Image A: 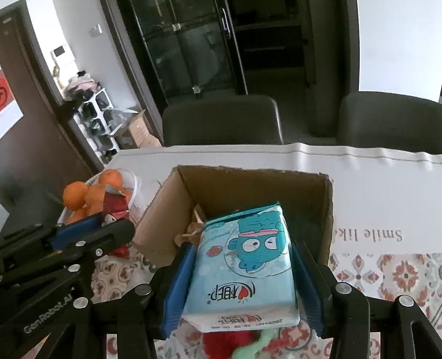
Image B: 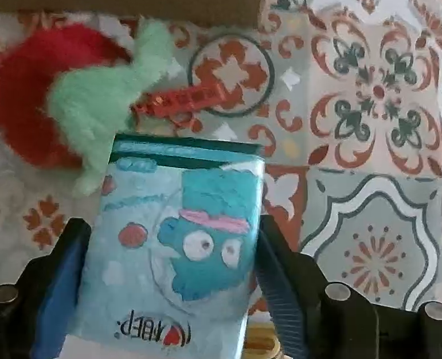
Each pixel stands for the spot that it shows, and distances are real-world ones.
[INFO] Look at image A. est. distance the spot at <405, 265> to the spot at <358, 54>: 1148 mm
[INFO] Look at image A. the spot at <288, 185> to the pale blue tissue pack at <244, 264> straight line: 211 mm
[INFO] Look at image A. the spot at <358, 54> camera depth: 911 mm
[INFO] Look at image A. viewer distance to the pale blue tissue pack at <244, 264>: 96 mm
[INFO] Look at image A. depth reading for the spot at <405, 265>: 259 mm
